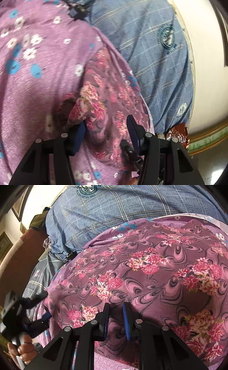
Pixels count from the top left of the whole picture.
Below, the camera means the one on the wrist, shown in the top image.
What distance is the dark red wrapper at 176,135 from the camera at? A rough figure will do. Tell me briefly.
The depth of the dark red wrapper at 176,135 is 24 in.
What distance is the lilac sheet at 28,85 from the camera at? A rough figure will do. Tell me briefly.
The depth of the lilac sheet at 28,85 is 3 in.
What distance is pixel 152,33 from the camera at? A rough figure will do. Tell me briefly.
The depth of pixel 152,33 is 13 in.
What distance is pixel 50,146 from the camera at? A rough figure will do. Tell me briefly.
The depth of pixel 50,146 is 2 in.
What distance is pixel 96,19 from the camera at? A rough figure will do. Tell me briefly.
The depth of pixel 96,19 is 11 in.
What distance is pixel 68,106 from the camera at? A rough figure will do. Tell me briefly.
The depth of pixel 68,106 is 4 in.
